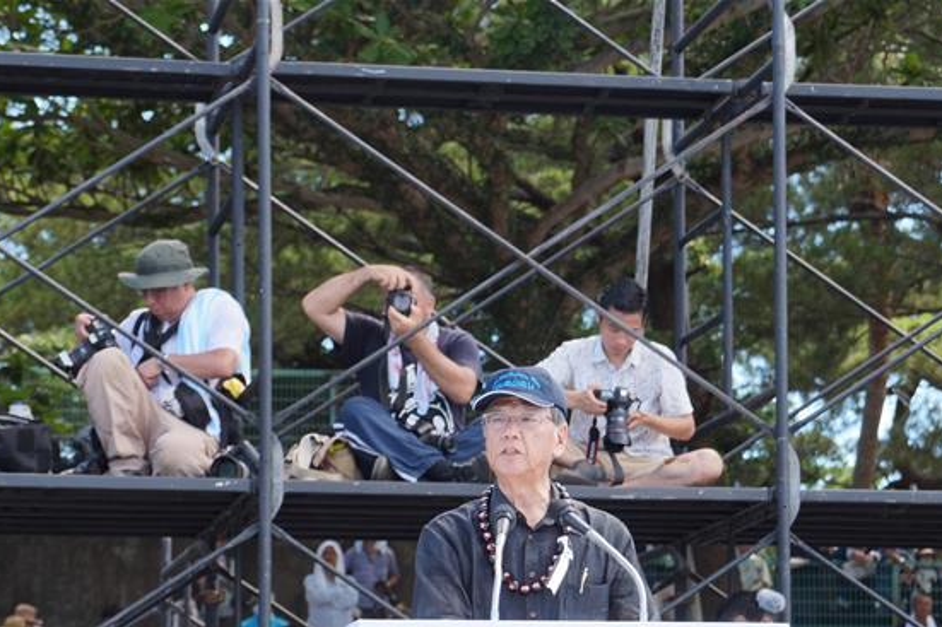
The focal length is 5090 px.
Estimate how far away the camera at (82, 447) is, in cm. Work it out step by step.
Edge pixels: (57, 458), (106, 458)
Real size across the view ≈ 19.2 cm
Size in the image = 106 - 57 = 49 px
Distance = focal length * real size / size in the image = 5090 * 19.2 / 49 = 1994.4 cm
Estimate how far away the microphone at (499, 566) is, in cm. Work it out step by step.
Edge pixels: (503, 516), (498, 621)
Real size across the view ≈ 25.7 cm
Size in the image = sqrt((503 - 498)^2 + (621 - 516)^2) = 105 px
Distance = focal length * real size / size in the image = 5090 * 25.7 / 105 = 1245.8 cm
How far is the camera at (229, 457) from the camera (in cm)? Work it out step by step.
Edge pixels: (207, 472), (256, 472)
Real size across the view ≈ 19.2 cm
Size in the image = 256 - 207 = 49 px
Distance = focal length * real size / size in the image = 5090 * 19.2 / 49 = 1994.4 cm
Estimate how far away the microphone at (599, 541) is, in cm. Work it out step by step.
Edge pixels: (556, 497), (654, 616)
Real size across the view ≈ 37.1 cm
Size in the image = sqrt((654 - 556)^2 + (616 - 497)^2) = 154 px
Distance = focal length * real size / size in the image = 5090 * 37.1 / 154 = 1226.2 cm
